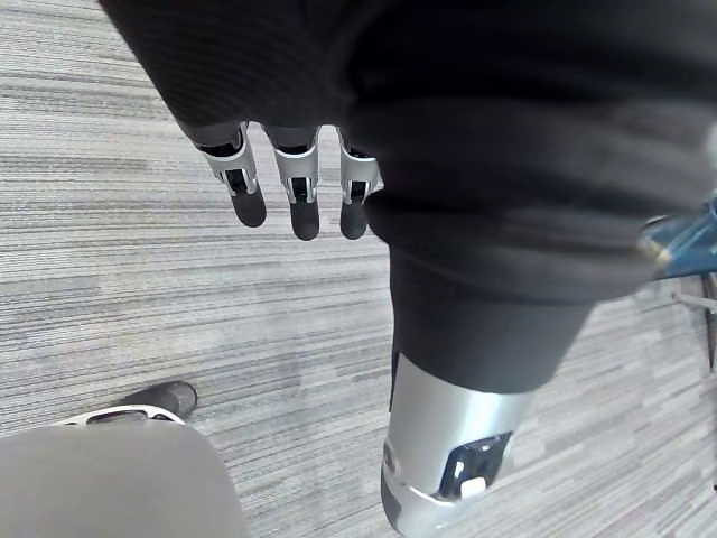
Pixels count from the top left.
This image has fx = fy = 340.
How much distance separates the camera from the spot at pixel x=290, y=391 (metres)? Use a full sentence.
The spot at pixel x=290, y=391 is at a depth of 0.586 m.
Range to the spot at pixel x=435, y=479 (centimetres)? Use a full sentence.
Looking through the camera, the spot at pixel x=435, y=479 is about 9.4 cm away.
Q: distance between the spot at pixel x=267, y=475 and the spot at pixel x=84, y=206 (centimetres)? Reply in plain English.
Straight-line distance, the spot at pixel x=267, y=475 to the spot at pixel x=84, y=206: 50.0 cm.
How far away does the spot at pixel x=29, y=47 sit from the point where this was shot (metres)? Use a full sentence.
The estimated depth of the spot at pixel x=29, y=47 from the camera is 0.492 m.
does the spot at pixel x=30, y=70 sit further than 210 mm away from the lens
Yes
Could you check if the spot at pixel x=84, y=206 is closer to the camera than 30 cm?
No
